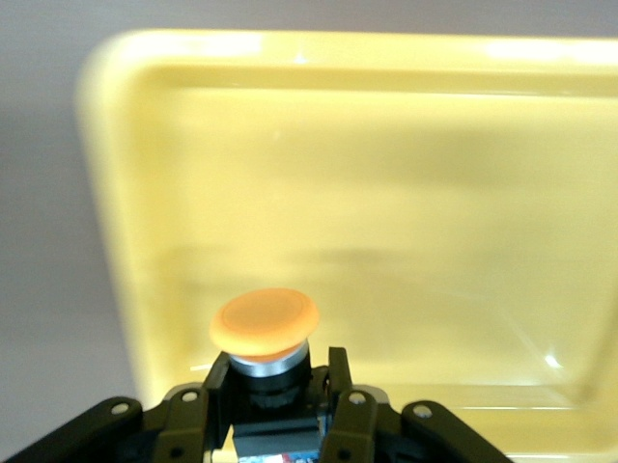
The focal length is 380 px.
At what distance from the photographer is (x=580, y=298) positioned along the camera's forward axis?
23.7 cm

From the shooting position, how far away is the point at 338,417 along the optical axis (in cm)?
10.7

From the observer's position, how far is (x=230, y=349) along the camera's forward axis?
0.136 meters

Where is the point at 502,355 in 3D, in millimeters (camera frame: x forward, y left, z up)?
(255, -131, -84)

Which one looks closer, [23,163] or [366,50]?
[366,50]

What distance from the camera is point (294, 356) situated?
0.454ft

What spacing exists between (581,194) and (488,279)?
0.070 m

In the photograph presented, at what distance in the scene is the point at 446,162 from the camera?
20.3 centimetres

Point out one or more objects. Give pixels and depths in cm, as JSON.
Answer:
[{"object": "orange-yellow cap", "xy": [266, 323], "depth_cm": 14.3}, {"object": "yellow tray", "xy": [435, 193], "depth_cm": 21.0}]

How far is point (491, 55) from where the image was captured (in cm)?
16.4

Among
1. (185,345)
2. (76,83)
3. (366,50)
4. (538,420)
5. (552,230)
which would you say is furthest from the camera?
(538,420)

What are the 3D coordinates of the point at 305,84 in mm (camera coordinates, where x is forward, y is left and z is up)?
(185, 3, 74)

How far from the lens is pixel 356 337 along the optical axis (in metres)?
0.248

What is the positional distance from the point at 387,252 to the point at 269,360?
11.3 cm

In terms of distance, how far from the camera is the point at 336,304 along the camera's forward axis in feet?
0.781

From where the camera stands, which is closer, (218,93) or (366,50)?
(366,50)

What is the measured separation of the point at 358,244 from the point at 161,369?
14.2 cm

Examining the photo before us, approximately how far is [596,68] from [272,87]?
5.92 inches
